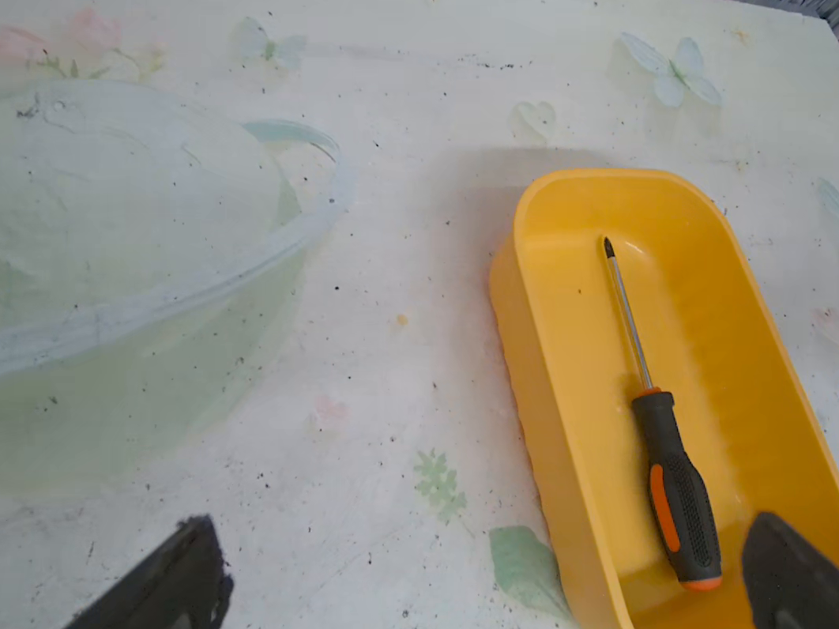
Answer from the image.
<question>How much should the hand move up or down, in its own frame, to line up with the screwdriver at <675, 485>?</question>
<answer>down 16.1 cm</answer>
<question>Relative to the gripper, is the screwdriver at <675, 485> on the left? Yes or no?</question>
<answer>no</answer>
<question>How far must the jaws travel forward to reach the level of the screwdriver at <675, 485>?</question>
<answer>15.2 cm</answer>
